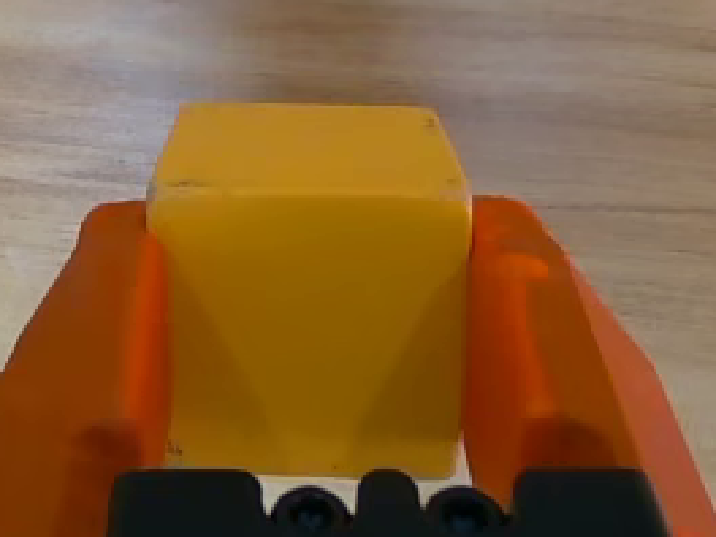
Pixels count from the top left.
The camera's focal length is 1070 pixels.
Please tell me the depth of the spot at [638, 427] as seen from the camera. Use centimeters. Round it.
10

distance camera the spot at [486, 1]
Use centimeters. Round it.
23

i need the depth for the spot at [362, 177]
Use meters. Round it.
0.13

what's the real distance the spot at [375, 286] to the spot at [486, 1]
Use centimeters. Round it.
11

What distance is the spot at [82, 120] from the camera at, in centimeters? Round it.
23

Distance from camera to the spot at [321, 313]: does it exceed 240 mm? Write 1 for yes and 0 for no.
0

